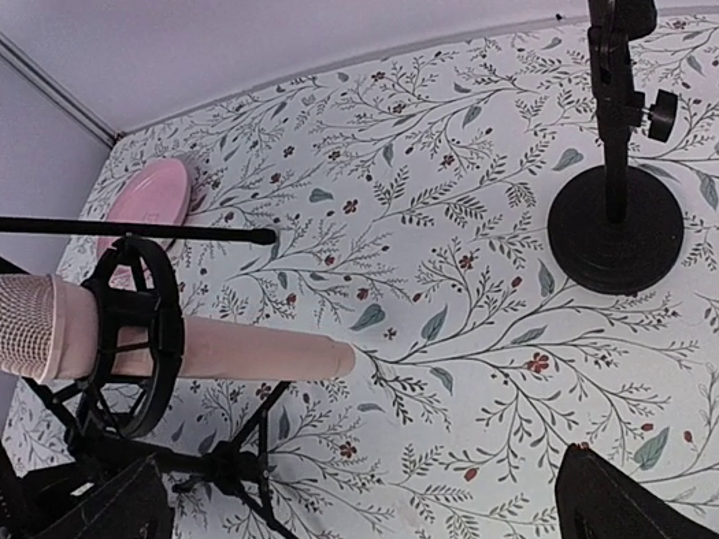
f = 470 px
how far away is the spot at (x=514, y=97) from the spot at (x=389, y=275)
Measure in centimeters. 22.3 cm
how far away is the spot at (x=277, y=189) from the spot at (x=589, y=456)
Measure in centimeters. 48.8 cm
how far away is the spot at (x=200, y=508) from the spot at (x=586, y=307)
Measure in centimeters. 38.5 cm
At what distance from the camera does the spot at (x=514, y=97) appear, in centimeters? 43.5 cm
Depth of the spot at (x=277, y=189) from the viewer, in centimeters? 53.4 cm
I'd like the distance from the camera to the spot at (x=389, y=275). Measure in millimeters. 412 mm
